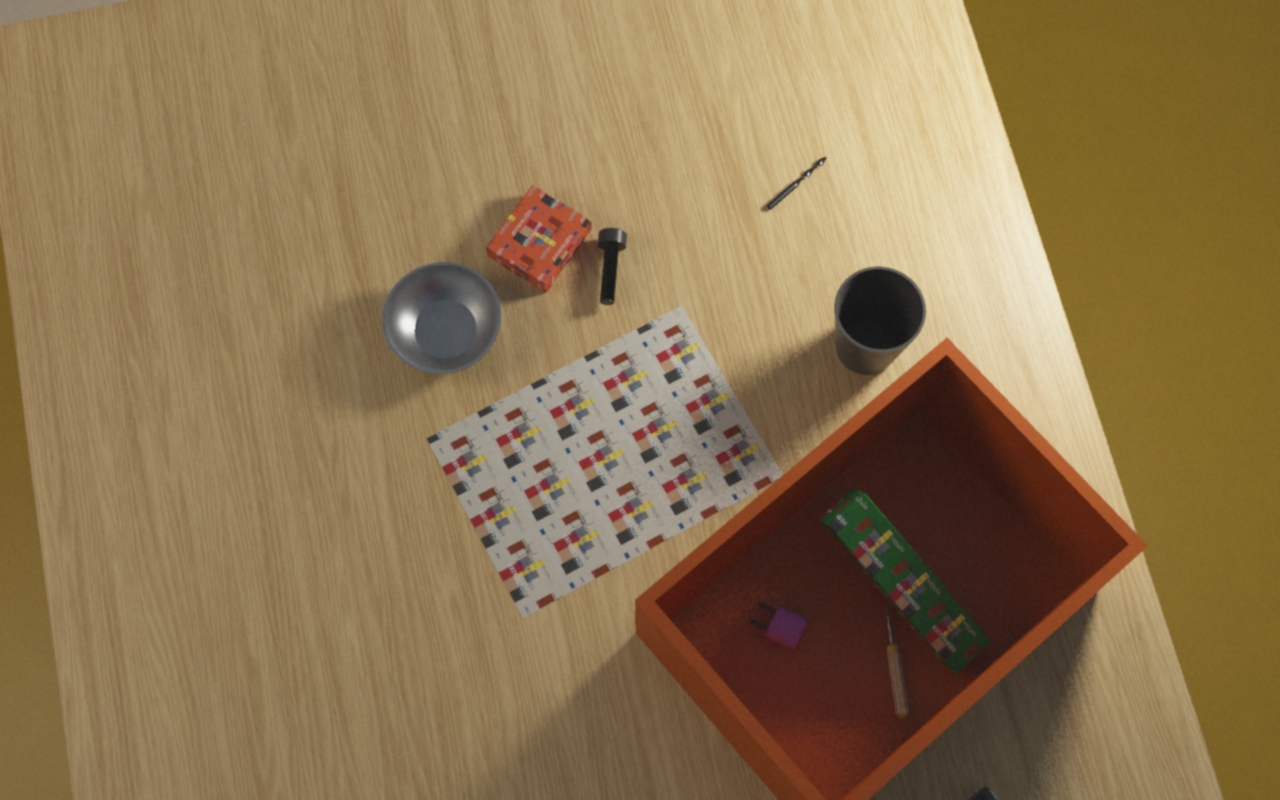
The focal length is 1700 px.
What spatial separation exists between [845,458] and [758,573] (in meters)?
0.14

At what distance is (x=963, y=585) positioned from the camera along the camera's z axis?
65.75 inches

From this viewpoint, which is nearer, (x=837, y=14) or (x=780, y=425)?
(x=780, y=425)

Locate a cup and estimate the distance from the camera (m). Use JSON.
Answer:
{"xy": [876, 318], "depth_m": 1.748}

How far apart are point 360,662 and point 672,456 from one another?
0.37 metres

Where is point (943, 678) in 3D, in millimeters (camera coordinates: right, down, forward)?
(294, 270, 1642)

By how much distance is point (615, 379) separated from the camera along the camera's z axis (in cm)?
173.8

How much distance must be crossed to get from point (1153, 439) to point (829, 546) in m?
1.18

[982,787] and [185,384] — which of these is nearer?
[982,787]

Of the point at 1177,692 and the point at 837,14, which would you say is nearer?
the point at 1177,692

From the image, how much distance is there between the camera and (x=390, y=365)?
5.719 ft

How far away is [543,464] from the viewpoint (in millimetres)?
1711

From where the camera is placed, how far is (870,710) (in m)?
1.63

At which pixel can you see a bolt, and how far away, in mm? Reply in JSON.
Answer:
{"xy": [611, 249], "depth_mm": 1758}

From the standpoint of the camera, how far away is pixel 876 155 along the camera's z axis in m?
1.81

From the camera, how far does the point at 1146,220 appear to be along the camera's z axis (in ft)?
9.18

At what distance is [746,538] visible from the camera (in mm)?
1592

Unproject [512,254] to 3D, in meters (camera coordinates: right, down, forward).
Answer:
(-0.132, -0.150, 1.752)

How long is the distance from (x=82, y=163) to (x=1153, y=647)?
1213mm
